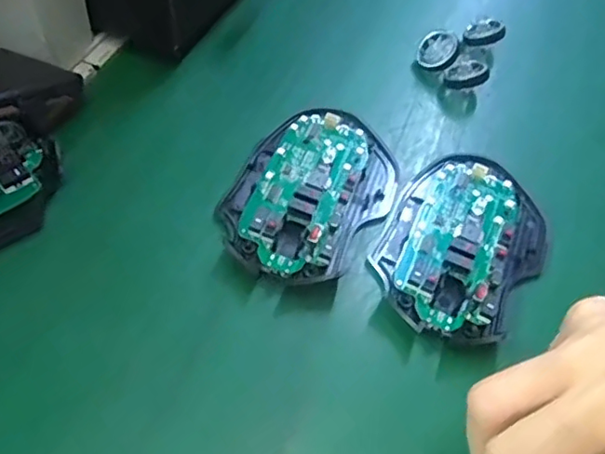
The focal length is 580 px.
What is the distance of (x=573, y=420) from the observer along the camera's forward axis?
16.5 cm

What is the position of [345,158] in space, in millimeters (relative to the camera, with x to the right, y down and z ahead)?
(22, -36, 301)

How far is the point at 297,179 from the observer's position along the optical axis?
0.290 meters

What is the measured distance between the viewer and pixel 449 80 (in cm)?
35.3

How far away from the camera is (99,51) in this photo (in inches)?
13.34

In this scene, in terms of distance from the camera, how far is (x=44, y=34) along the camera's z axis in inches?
11.65

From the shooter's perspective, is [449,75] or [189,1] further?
[189,1]

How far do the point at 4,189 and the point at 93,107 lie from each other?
8.1 cm

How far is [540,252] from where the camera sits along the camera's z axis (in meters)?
0.288

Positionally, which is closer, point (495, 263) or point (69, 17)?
point (495, 263)

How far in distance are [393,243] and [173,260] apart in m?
0.107

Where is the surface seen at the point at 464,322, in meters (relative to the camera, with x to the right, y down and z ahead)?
(0.072, 0.042, 0.257)

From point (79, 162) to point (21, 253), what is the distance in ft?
0.198

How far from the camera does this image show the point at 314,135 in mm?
308

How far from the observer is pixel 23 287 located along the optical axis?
26.3 centimetres

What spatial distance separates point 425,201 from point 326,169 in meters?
0.053

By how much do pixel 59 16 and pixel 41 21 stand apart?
0.037 ft

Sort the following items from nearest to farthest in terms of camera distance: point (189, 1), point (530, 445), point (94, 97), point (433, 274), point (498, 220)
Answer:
point (530, 445)
point (433, 274)
point (498, 220)
point (94, 97)
point (189, 1)

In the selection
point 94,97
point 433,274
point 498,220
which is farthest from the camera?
point 94,97

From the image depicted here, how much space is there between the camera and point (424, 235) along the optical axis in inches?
10.91

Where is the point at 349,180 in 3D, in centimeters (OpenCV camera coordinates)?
(2.4, -2.4, 29.4)

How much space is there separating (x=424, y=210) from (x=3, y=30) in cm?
23.4

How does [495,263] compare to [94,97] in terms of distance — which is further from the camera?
[94,97]
